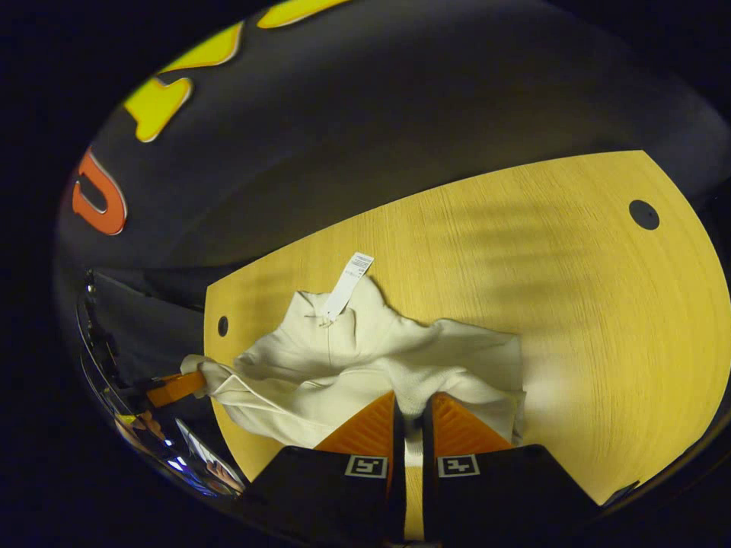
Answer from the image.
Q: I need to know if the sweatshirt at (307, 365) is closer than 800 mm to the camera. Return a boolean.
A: True
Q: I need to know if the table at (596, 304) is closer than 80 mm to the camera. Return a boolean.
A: False
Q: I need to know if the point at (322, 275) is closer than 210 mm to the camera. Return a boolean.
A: False
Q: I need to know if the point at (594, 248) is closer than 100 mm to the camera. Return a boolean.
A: False
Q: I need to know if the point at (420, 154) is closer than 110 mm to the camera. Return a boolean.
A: False
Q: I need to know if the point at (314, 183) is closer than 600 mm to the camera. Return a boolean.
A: True
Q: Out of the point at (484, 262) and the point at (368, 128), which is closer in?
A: The point at (368, 128), I think.
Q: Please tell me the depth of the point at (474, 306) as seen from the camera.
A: The point at (474, 306) sits about 262 mm away.
